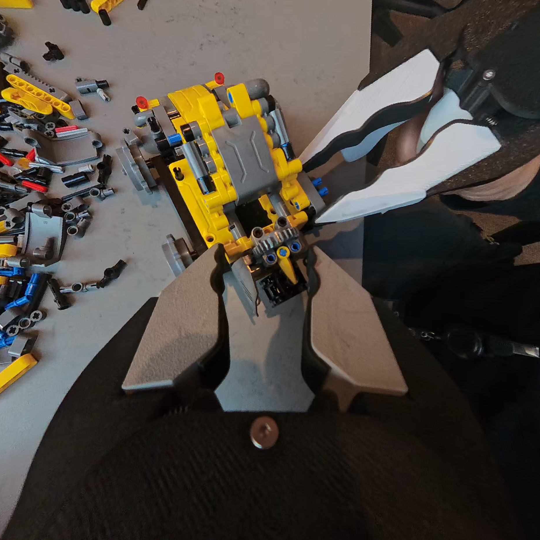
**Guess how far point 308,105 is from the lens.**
23.2 cm

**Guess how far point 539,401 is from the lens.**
16.8 cm

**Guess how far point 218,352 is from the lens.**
7.1 cm

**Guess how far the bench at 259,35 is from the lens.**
23.9 cm

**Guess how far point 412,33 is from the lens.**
13.5 cm

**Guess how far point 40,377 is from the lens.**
16.1 cm

